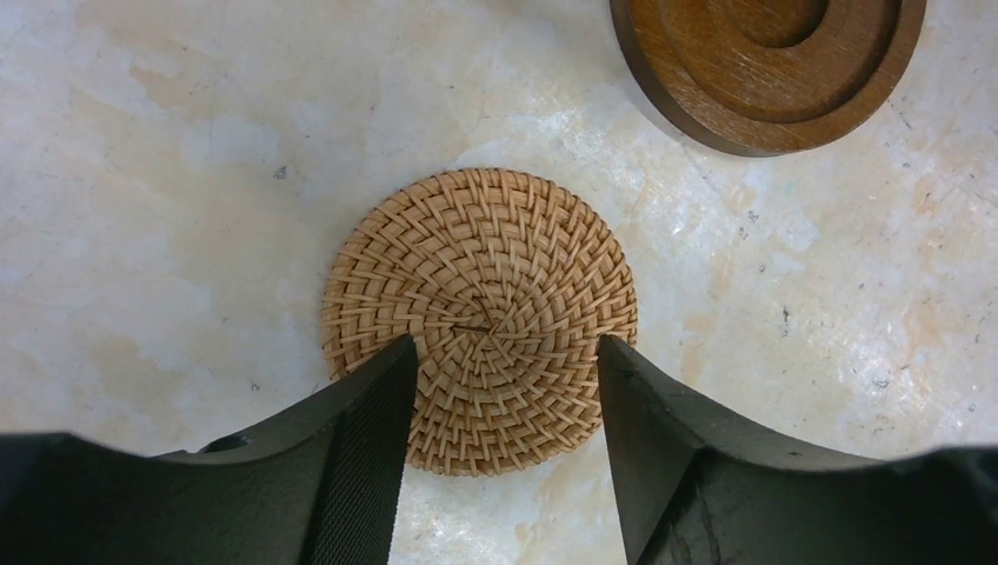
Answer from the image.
**How far forward must the end effector still travel before its fingertips come level with the brown coaster @ x=767, y=73? Answer in inches.**
3.0 in

**how far is the woven coaster @ x=479, y=265 off the gripper centerline, left or right? Answer in inches.**
Left: 0.3 in

**Please tell me the depth of the woven coaster @ x=479, y=265 as seen from the camera. Answer in inches.**
6.1 in

**Is the robot's tool lined up with the brown coaster @ x=767, y=73, allowing 1.9 in of error?**
No

